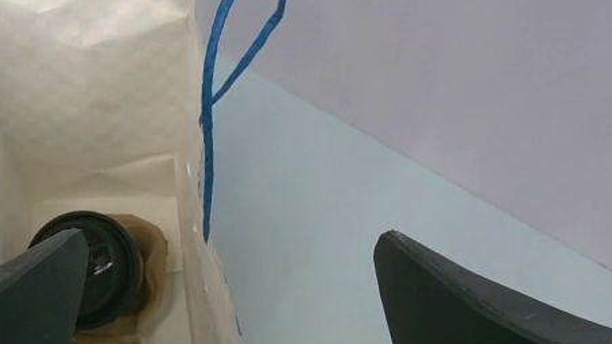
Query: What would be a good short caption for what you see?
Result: A robot gripper reaches towards an open pale bag with something inside.
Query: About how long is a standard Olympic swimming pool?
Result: An Olympic swimming pool is 50 metres long.
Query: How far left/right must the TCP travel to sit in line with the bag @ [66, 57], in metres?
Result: Left: 0.112 m
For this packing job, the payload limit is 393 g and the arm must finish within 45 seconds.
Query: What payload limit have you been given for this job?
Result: The payload limit is 393 g.
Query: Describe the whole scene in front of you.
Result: A cream-coloured bag with a blue cord handle stands open on the left, and a round black object with something brown beside it is inside. The bag is on a pale blue surface, with a plain pale lilac area behind it. Dark gripper fingers reach in from the bottom of the view.
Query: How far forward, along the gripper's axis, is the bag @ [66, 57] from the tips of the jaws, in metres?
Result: 0.214 m
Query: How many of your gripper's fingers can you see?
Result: Two fingers
